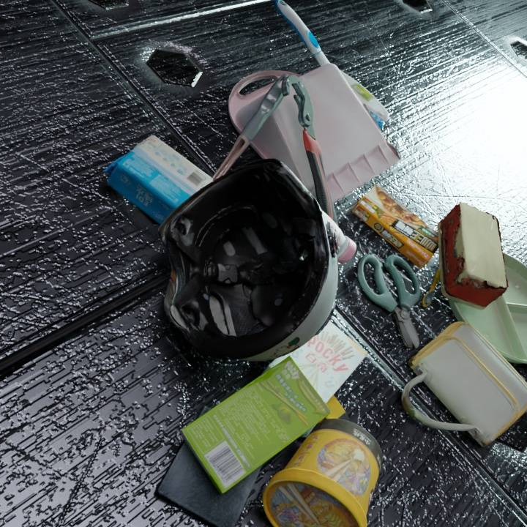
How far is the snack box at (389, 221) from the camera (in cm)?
113.7
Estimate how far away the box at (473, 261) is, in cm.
109.0
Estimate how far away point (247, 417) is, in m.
0.762
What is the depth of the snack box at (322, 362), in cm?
88.2
